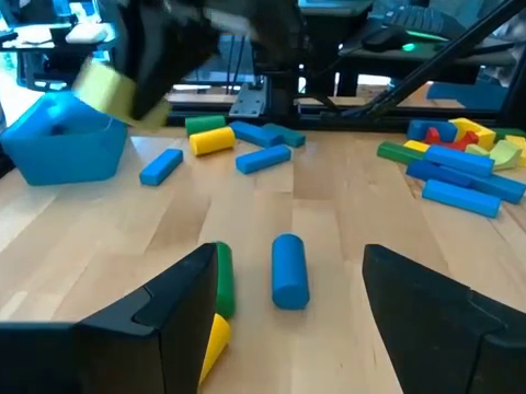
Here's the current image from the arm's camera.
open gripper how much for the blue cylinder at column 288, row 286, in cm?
2.7 centimetres, roughly.
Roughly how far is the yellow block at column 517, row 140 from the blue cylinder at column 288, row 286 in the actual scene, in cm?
About 44.4 centimetres, straight-line.
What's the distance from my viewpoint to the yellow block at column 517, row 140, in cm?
Maybe 49.6 centimetres.
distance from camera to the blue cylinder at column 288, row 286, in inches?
About 10.5 inches from the camera.
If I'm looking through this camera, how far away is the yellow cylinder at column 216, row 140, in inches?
20.1 inches from the camera.
